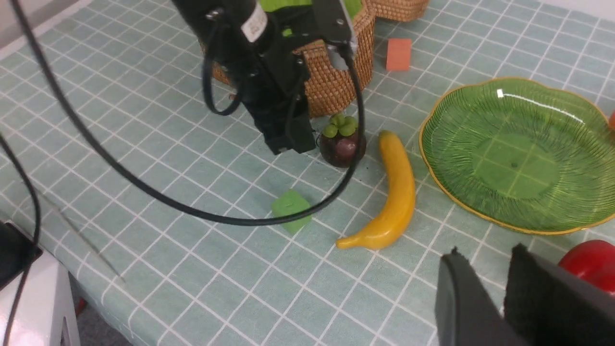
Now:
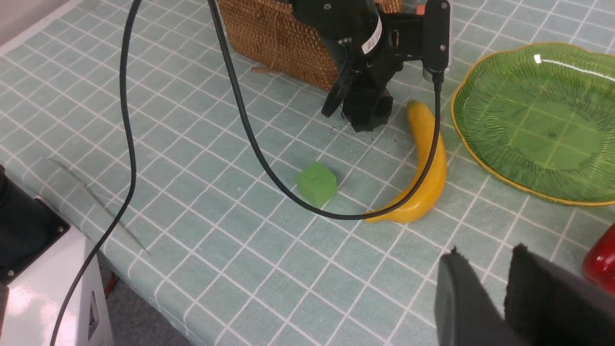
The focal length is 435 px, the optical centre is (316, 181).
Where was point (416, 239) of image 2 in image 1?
[386, 265]
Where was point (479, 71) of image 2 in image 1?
[446, 103]
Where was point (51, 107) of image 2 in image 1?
[24, 130]
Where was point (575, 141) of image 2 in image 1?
[535, 171]
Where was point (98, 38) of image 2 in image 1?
[75, 60]
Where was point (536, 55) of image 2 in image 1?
[499, 90]
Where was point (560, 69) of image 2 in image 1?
[522, 103]
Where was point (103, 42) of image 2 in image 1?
[79, 64]
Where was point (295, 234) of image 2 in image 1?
[269, 260]
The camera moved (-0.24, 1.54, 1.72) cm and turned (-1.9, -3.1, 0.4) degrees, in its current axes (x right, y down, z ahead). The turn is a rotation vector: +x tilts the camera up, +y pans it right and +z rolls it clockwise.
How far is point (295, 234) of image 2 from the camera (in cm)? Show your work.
In image 1: (269, 260)
Lens distortion: small
Corrected for the turn = (269, 260) rotated by (1.9, 3.1, -0.4) degrees = (293, 245)
Parallax in y = 245 − 234 = 11 px
Pixels from centre = 245 − 181 = 64 px
Depth = (focal length × move down − pixels from centre × move ahead) ÷ parallax = (435 × 1.54 − 64 × 1.72) ÷ 11 = (669.9 − 110.08) ÷ 11 = 559.82 ÷ 11 = 50.9 cm
